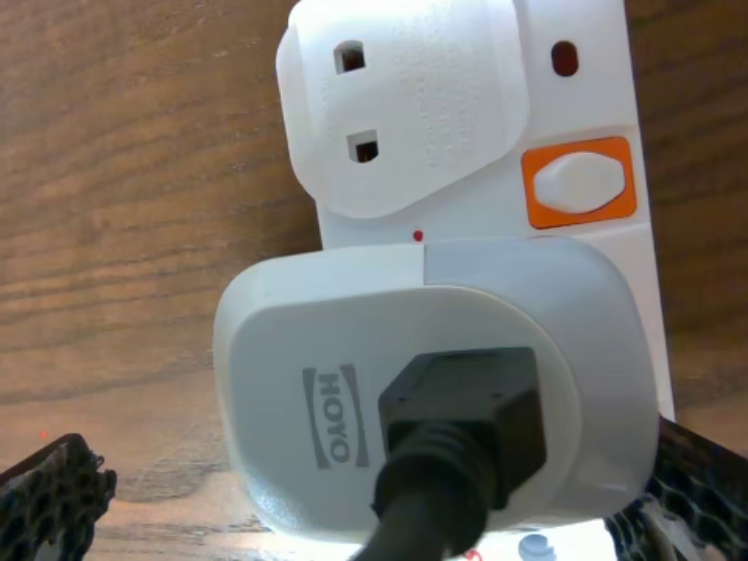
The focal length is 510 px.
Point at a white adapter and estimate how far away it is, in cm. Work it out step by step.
Pixel: (460, 100)
Edge pixels: (238, 277), (652, 246)
Size in the image = √((652 − 238)² + (277 − 246)²) = 415 px
Actual size ≈ 7.9 cm
Depth = focal length × actual size ÷ size in the image = 510 × 7.9 ÷ 415 = 9.7 cm
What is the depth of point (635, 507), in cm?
7.7
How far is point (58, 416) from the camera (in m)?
0.17
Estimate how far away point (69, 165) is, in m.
0.15
